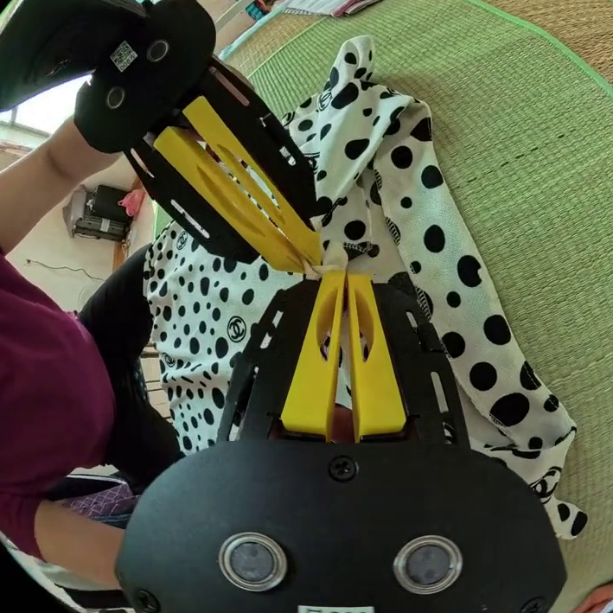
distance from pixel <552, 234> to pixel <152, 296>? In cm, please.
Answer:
They're about 50.9 cm apart.
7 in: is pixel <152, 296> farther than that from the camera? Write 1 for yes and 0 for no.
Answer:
1
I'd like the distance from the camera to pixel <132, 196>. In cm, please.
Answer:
That's 243.5 cm.
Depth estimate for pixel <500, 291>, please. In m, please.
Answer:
0.117 m.
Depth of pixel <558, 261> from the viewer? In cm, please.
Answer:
It's roughly 9.1 cm from the lens.
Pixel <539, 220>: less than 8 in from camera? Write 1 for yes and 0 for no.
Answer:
1
